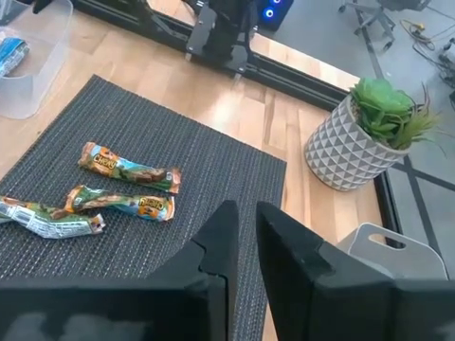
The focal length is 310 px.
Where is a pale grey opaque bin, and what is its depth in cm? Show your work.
Location: (410, 261)
Opposite edges: (347, 236), (447, 275)
Span in the image = sqrt((447 - 347)**2 + (275 - 236)**2) = 107 px
Real span ~ 14.4 cm
Depth = focal length * real span / span in the image = 310 * 14.4 / 107 = 41.7 cm
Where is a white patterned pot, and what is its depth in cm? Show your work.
Location: (348, 159)
Opposite edges: (321, 124), (375, 176)
Span in the image = sqrt((375 - 321)**2 + (176 - 124)**2) = 75 px
Real span ~ 12.2 cm
Depth = focal length * real span / span in the image = 310 * 12.2 / 75 = 50.4 cm
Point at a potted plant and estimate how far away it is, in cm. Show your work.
Location: (364, 136)
Opposite edges: (321, 180), (406, 95)
Span in the image = sqrt((406 - 321)**2 + (180 - 95)**2) = 120 px
Real span ~ 18.5 cm
Depth = focal length * real span / span in the image = 310 * 18.5 / 120 = 47.8 cm
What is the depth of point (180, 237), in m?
0.40
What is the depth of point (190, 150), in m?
0.49
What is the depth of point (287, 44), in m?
2.66
